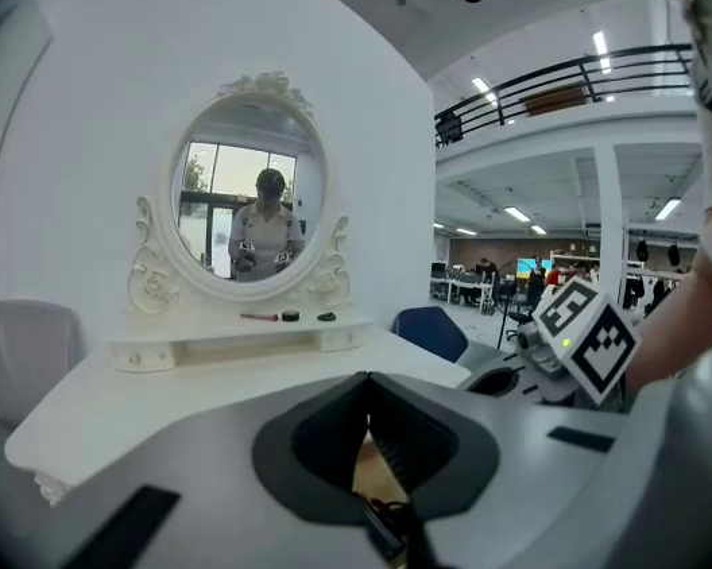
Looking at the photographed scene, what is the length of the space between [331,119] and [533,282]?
207.97 inches

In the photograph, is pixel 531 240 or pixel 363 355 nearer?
pixel 363 355

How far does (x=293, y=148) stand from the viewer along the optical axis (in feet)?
1.778

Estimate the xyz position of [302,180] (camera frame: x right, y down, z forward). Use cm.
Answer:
(-16.8, -32.4, 57.8)

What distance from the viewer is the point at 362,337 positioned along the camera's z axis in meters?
0.604

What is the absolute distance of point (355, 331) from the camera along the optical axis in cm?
59.0

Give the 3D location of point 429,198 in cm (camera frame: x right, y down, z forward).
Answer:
(34.8, -40.4, 88.1)

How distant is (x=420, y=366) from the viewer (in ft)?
1.663

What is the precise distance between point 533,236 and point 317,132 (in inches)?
247.75

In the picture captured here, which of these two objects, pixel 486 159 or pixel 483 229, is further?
pixel 483 229

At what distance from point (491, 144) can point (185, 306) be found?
3.124m

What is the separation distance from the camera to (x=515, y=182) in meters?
2.475

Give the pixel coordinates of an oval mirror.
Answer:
[247, 202]

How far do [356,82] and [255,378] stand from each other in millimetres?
1017

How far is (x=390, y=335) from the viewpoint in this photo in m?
0.706

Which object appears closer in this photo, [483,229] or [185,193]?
[185,193]

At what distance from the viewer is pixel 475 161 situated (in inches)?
85.30

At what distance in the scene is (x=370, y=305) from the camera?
0.773m
